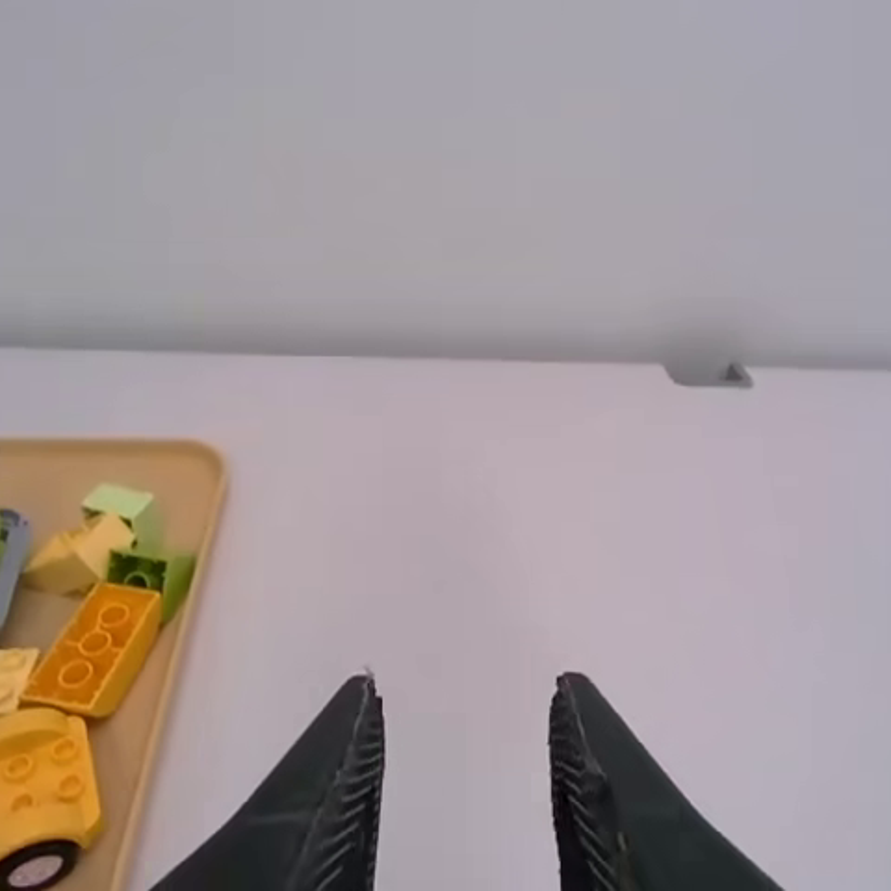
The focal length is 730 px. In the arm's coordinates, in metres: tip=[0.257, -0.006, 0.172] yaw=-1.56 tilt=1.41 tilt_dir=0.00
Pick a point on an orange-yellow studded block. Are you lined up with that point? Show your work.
Orange-yellow studded block: at (97, 652)
Where the gripper would land, going straight down: below the picture
Error right in the picture ≈ -0.154 m
Error up in the picture ≈ 0.157 m
Picture right, in the arm's axes = (cos(yaw), sin(yaw)) = (cos(-1.56), sin(-1.56)) = (0.011, -1.000)
Picture up, in the arm's axes = (-sin(yaw), cos(yaw)) = (1.000, 0.011)
Move = error right × picture right + error up × picture up = -0.154 × (0.011, -1.000) + 0.157 × (1.000, 0.011) = (0.155, 0.156) m
Goal = tip + move = (0.257, -0.006) + (0.155, 0.156) = (0.412, 0.150) m
Distance to move = √(0.155² + 0.156²) = 0.220 m
Lined up (within 0.02 m)? 0.220 ≥ 0.02, so no
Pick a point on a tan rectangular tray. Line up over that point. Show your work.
Tan rectangular tray: at (201, 487)
Where the gripper would land, going straight down: below the picture
Error right in the picture ≈ -0.144 m
Error up in the picture ≈ 0.287 m
Picture right, in the arm's axes = (cos(yaw), sin(yaw)) = (cos(-1.56), sin(-1.56)) = (0.011, -1.000)
Picture up, in the arm's axes = (-sin(yaw), cos(yaw)) = (1.000, 0.011)
Move = error right × picture right + error up × picture up = -0.144 × (0.011, -1.000) + 0.287 × (1.000, 0.011) = (0.285, 0.147) m
Goal = tip + move = (0.257, -0.006) + (0.285, 0.147) = (0.542, 0.141) m
Distance to move = √(0.285² + 0.147²) = 0.321 m
Lined up already (within 0.02 m)? 0.321 ≥ 0.02, so no
